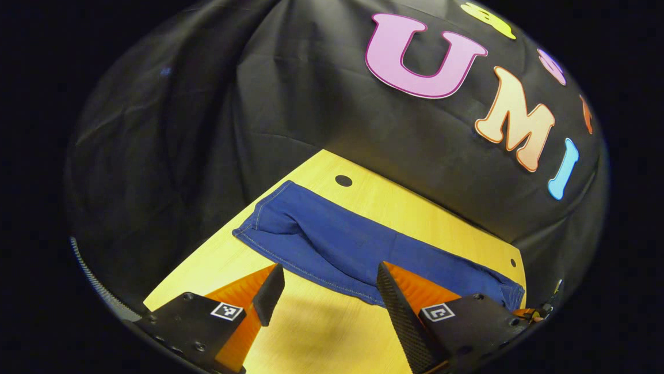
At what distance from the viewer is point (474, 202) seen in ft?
1.71

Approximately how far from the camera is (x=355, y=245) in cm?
36.8

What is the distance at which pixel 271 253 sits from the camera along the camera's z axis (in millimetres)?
311

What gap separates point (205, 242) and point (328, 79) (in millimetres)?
587

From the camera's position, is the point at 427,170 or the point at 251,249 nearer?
the point at 251,249

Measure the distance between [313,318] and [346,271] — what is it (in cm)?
12.1

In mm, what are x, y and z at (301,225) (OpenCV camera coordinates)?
(-64, 90, 368)

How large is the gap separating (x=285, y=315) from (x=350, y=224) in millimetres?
265

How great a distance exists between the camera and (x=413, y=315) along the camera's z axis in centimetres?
6.4

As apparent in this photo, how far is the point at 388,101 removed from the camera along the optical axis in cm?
46.1

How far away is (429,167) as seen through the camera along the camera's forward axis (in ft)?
1.77

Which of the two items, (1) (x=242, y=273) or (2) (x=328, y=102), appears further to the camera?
(2) (x=328, y=102)

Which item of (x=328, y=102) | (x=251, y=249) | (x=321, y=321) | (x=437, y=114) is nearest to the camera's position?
(x=321, y=321)

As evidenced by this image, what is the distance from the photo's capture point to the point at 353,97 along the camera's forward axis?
0.50m

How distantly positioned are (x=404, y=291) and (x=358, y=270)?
250mm

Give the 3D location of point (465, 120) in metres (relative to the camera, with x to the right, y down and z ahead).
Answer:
(0.372, -0.216, 0.382)

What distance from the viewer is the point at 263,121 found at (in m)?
0.62

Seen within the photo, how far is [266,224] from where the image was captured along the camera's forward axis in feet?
1.18

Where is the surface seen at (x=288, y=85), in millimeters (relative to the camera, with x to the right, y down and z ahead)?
(-150, -398, 535)

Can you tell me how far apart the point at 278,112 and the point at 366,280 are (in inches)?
25.74

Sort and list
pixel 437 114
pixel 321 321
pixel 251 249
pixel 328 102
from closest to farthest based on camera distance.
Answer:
1. pixel 321 321
2. pixel 251 249
3. pixel 437 114
4. pixel 328 102

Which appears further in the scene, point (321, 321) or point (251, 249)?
point (251, 249)

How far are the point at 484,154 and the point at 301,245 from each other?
0.58 metres
